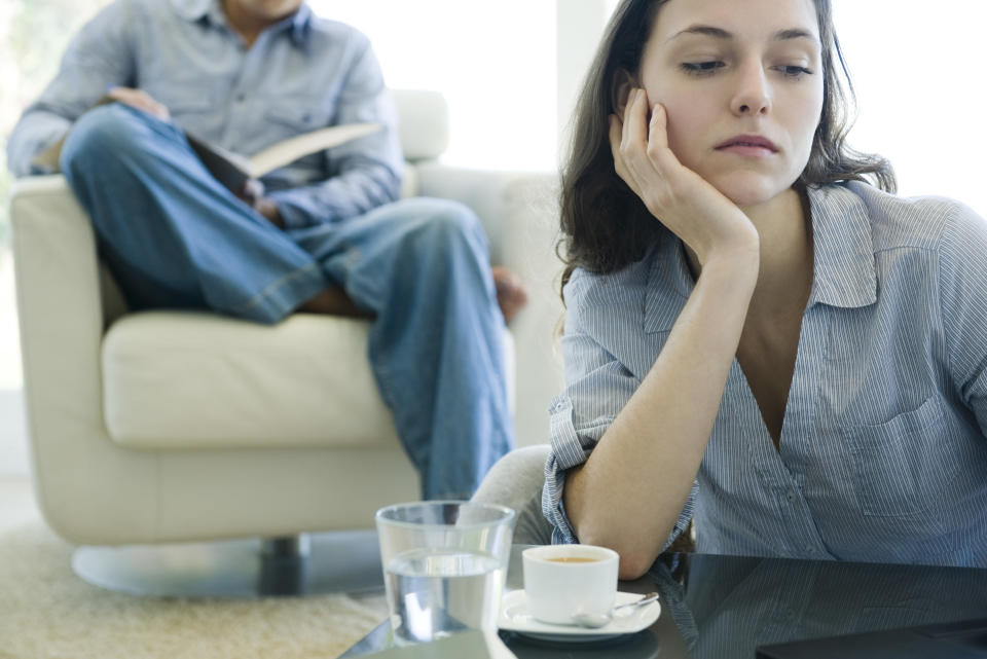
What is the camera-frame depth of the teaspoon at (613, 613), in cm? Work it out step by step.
Edges: (574, 624), (659, 598)
Physical span across the view ≈ 8.1 cm
Apparent span = √((659 − 574)² + (624 − 598)²) = 89 px
Focal length ≈ 2290 px
Depth = focal length × physical span ÷ apparent span = 2290 × 8.1 ÷ 89 = 208.4 cm
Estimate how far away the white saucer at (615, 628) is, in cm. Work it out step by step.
Edges: (500, 614), (659, 617)
Physical span across the view ≈ 14.6 cm
Apparent span = √((659 − 500)² + (617 − 614)²) = 159 px
Depth = focal length × physical span ÷ apparent span = 2290 × 14.6 ÷ 159 = 210.3 cm
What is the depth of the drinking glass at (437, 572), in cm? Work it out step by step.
Edges: (437, 500), (437, 639)
Physical span across the view ≈ 12.2 cm
Apparent span = 639 − 500 = 139 px
Depth = focal length × physical span ÷ apparent span = 2290 × 12.2 ÷ 139 = 201.0 cm
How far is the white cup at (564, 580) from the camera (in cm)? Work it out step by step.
Edges: (523, 585), (618, 585)
Physical span across the view ≈ 8.6 cm
Apparent span = 618 − 523 = 95 px
Depth = focal length × physical span ÷ apparent span = 2290 × 8.6 ÷ 95 = 207.3 cm
